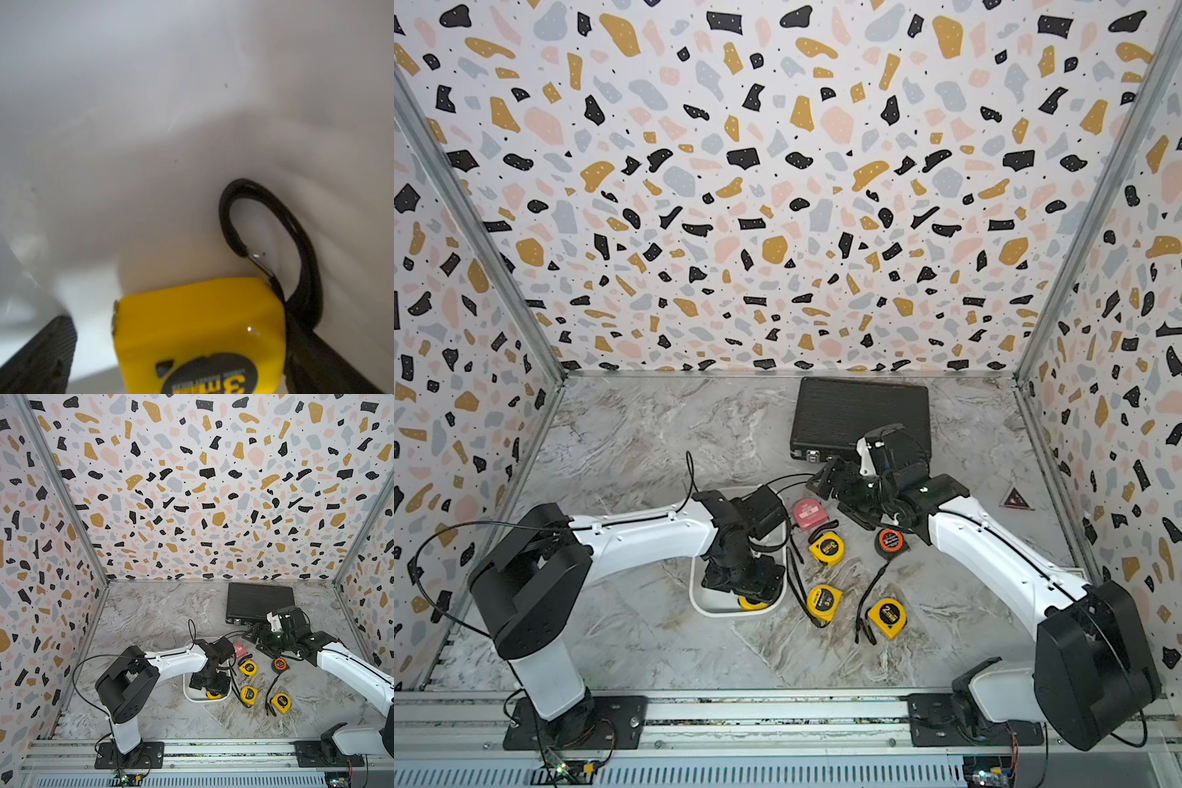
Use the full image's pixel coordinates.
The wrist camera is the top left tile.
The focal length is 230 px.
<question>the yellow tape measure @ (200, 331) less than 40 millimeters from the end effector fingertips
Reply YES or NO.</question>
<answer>YES</answer>
